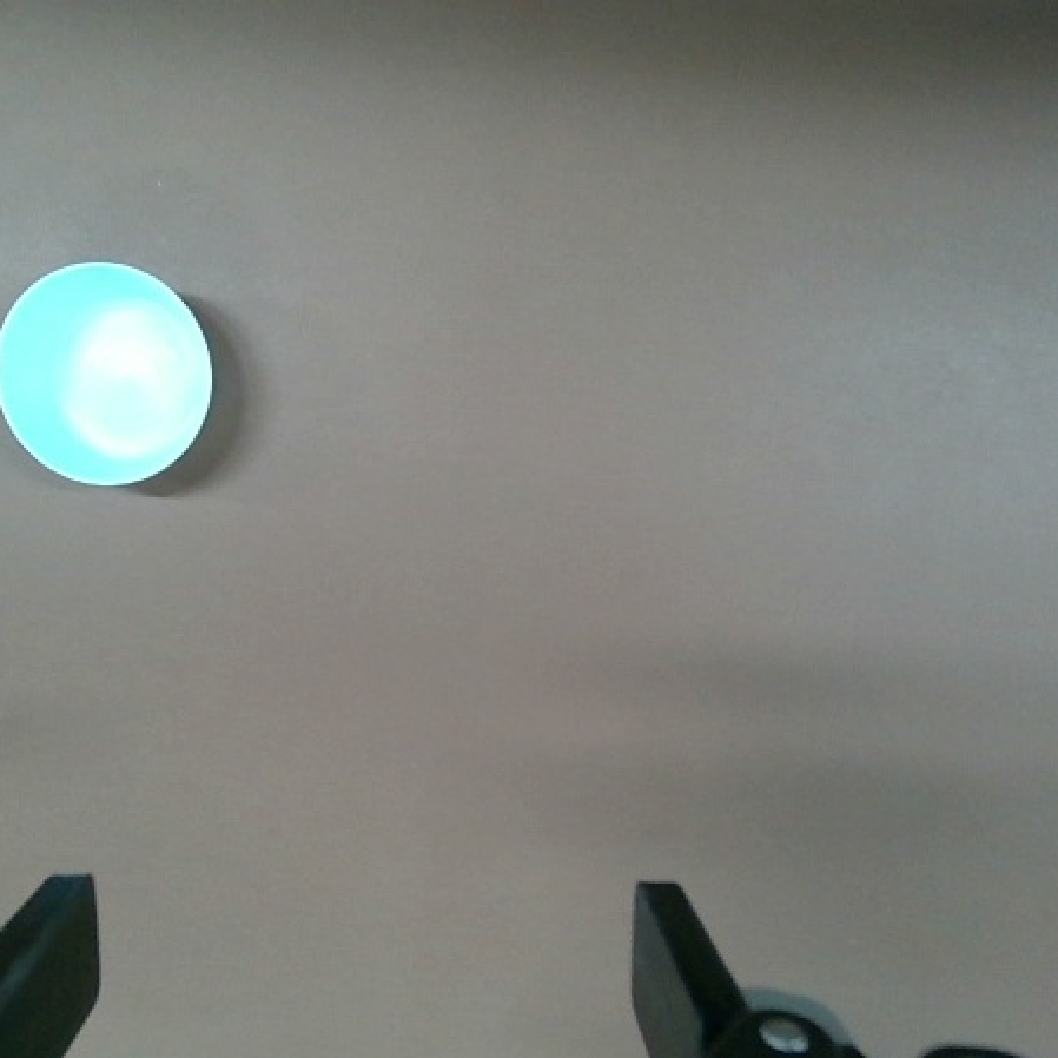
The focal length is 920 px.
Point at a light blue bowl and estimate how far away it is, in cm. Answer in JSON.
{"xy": [102, 352], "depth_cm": 53.2}
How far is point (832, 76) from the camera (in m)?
0.508
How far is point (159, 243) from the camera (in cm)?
52.8
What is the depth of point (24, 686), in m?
0.563
